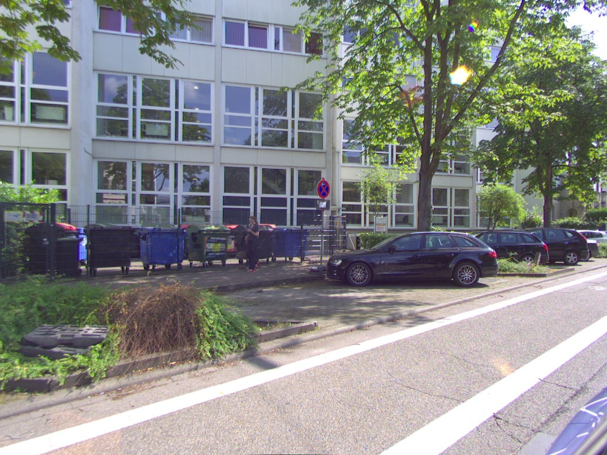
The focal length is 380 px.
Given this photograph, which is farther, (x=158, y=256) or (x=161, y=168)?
(x=161, y=168)

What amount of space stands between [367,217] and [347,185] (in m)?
5.14

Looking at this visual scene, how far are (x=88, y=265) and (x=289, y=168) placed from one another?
10.6 meters

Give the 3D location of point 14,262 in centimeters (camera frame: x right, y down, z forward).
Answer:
(-797, 94, 1013)

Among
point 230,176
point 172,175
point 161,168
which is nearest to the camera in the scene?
point 172,175

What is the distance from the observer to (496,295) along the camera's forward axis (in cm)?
879

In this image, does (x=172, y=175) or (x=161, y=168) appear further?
(x=161, y=168)

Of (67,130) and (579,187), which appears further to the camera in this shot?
(579,187)

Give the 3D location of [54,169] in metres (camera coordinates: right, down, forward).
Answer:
(-12.90, -2.90, 18.99)

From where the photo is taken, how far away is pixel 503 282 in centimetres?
1046

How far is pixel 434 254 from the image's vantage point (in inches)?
393

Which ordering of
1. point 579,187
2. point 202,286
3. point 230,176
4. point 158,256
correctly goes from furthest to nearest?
point 579,187 → point 230,176 → point 158,256 → point 202,286

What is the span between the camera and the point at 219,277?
1074 cm

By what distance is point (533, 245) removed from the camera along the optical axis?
14523 mm

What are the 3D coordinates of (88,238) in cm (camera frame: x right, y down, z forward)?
(-573, 27, 983)

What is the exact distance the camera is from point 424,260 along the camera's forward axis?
10012 millimetres

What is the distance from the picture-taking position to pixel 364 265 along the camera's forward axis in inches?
397

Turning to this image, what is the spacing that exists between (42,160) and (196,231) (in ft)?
33.9

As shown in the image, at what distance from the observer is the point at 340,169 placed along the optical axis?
23.0 meters

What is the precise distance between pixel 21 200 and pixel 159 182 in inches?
439

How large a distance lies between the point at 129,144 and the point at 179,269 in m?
7.55

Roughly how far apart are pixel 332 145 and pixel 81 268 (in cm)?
1255

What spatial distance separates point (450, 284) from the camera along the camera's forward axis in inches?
406
